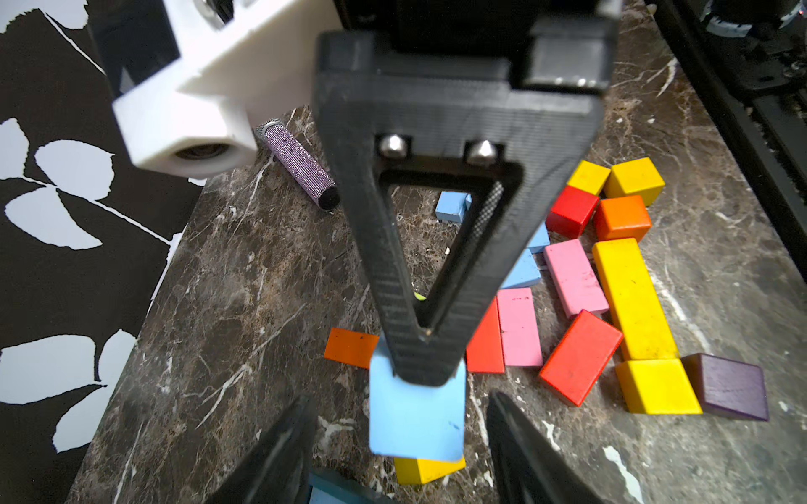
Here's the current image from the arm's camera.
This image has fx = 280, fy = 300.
- If the yellow block at column 637, row 313 gets towed away from the middle of the image, which side goes last, right or left?
- Left
- Which side edge of the image is the yellow block at column 637, row 313 not nearer to than the blue cube at column 449, row 211, left or right?
- Left
- Someone ordered these by distance from the lens, farthest first: the yellow block at column 637, row 313, then the blue block at column 416, row 413. Is that correct or wrong?
- Correct
- Going from the bottom of the image toward the top, which do you get to later: the blue cube at column 449, row 211 or the yellow block at column 637, row 313?
- The blue cube
- Assuming the blue block at column 416, row 413 and the blue cube at column 449, row 211 were identical in real size, which would cover more pixels, the blue cube at column 449, row 211 or the blue block at column 416, row 413?
- The blue block
